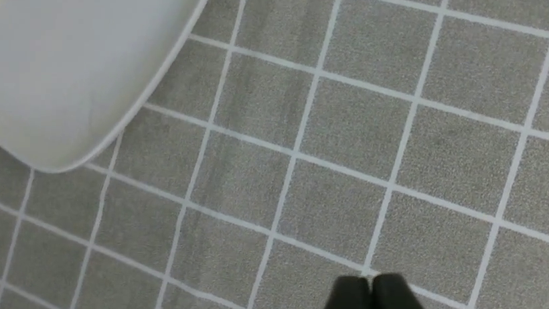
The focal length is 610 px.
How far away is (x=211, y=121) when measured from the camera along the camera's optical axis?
0.308 metres

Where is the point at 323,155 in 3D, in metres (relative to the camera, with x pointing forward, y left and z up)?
(0.283, -0.023, 0.000)

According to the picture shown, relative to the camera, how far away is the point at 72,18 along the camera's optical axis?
33.8 cm

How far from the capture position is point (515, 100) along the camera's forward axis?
9.79 inches

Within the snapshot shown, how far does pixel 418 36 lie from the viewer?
0.267m

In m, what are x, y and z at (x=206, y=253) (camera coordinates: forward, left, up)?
(0.306, 0.033, -0.049)

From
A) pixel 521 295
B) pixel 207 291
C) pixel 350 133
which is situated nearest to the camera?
pixel 521 295

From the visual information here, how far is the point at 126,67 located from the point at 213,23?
5.1 cm

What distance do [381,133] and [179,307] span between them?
5.32 inches

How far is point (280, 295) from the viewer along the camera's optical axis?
289 millimetres

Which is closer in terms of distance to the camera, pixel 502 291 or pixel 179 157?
pixel 502 291

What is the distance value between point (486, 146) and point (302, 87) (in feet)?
0.294

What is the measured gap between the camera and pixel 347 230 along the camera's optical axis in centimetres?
27.7

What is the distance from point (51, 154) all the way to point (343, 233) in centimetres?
15.6

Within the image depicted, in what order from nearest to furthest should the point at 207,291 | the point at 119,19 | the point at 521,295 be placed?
1. the point at 521,295
2. the point at 207,291
3. the point at 119,19

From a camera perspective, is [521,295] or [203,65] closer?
[521,295]

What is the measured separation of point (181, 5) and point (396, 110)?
0.120m

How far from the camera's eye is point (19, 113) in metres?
0.346

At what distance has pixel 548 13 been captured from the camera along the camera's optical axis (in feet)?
0.802

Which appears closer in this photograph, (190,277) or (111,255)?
(190,277)

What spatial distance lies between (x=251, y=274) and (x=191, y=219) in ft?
0.138

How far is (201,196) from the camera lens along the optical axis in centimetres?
30.9

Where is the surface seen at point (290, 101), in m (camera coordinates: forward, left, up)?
(0.291, -0.008, 0.025)
